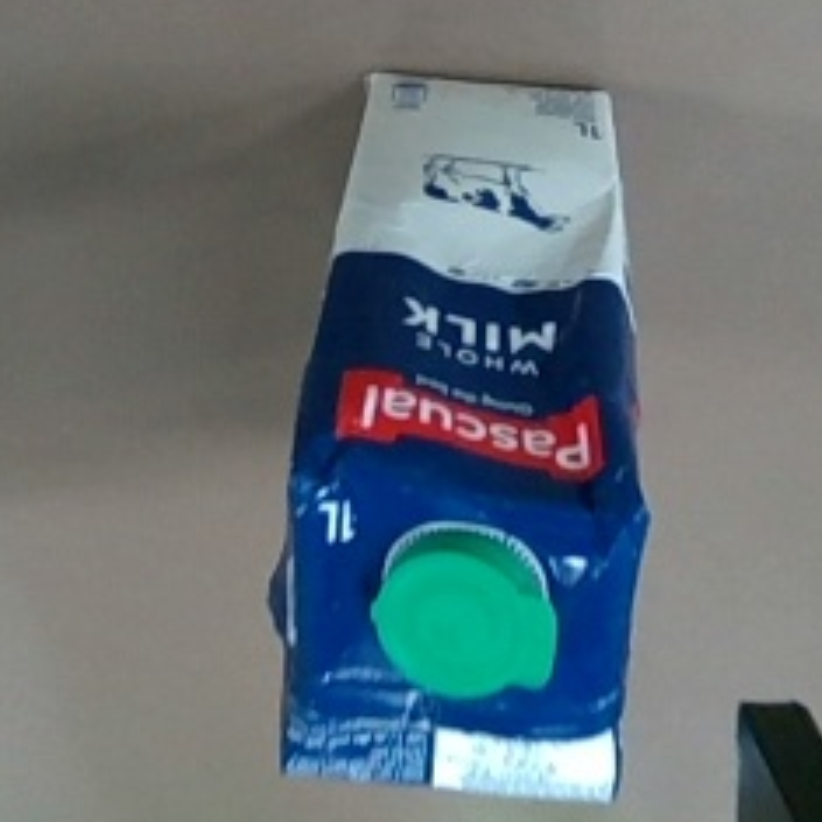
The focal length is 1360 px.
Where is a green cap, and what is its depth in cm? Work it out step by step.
Location: (463, 613)
Edges: (372, 612), (550, 612)
Apparent span = 550 - 372 = 178 px
Physical span ≈ 3.4 cm
Distance from the camera = focal length · physical span / apparent span = 1360 · 3.4 / 178 = 26.0 cm
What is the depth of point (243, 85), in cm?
42.2
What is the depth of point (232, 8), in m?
0.411
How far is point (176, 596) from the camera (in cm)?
52.1
